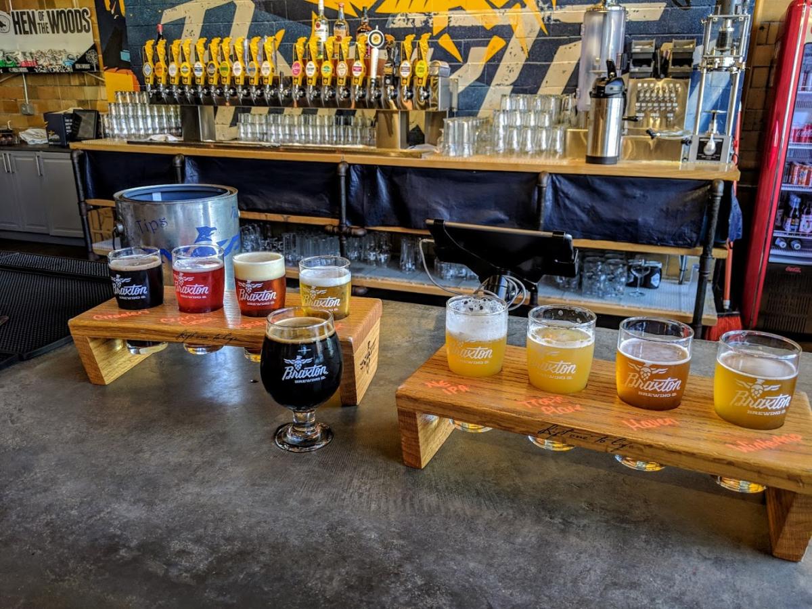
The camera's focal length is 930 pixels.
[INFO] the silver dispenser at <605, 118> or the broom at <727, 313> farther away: The broom.
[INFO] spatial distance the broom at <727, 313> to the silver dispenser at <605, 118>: 100 cm.
